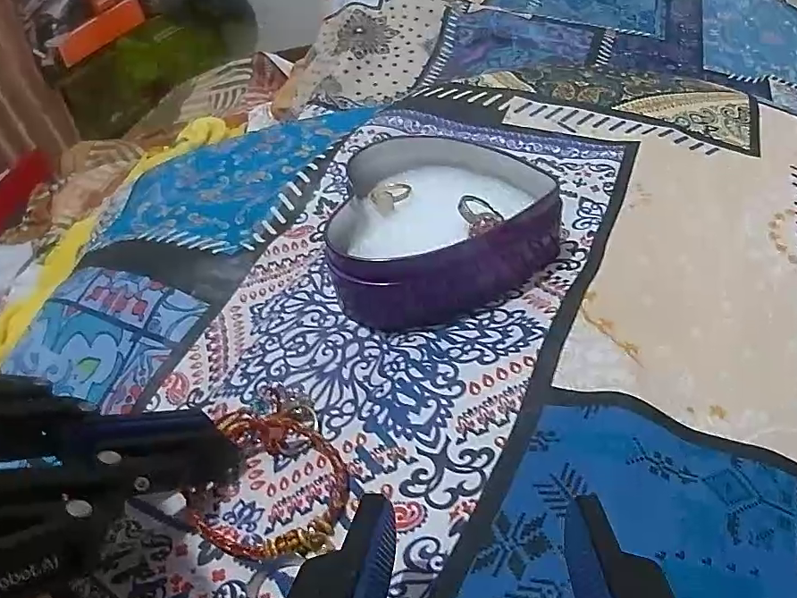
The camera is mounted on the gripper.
> Do you know how wide the purple heart-shaped box is? Give it in cm. Number only.
10
